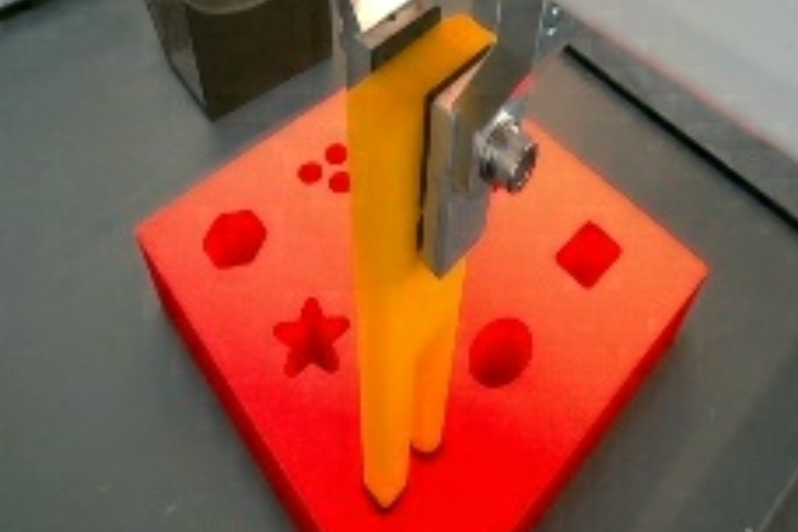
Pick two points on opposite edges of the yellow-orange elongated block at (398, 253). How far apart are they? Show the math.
True span ≈ 14.1 cm
Opposite edges: (373, 494), (421, 41)
Span in pixels = √((421 - 373)² + (494 - 41)²) = 456 px
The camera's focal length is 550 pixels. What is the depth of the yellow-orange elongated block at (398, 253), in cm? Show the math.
Distance = focal length · true span / span in pixels = 550 · 14.1 / 456 = 17.0 cm
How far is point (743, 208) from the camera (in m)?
0.393
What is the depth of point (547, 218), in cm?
31.6
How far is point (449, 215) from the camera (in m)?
0.130
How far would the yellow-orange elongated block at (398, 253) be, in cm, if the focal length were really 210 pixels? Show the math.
Distance = focal length · true span / span in pixels = 210 · 14.1 / 456 = 6.5 cm
